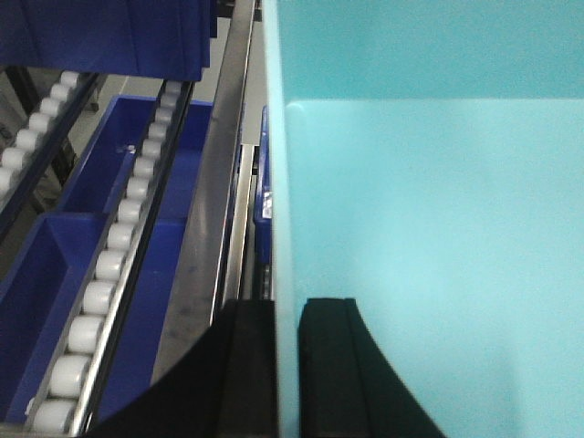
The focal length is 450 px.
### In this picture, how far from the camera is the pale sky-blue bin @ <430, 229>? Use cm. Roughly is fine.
21

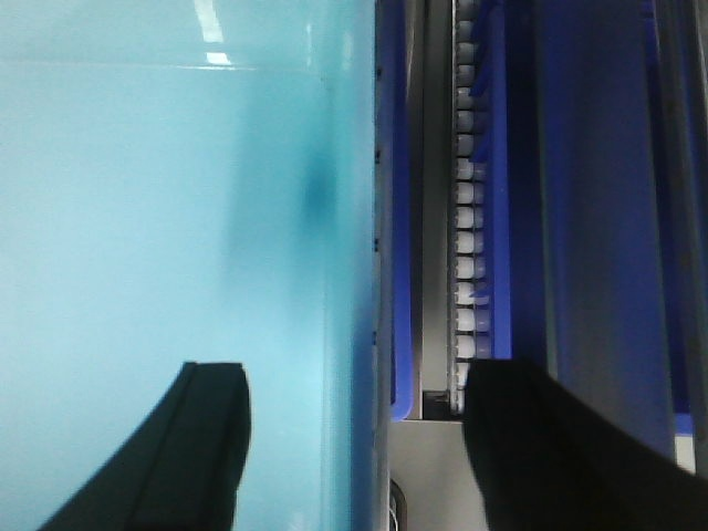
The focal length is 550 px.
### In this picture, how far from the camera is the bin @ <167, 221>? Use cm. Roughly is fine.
21

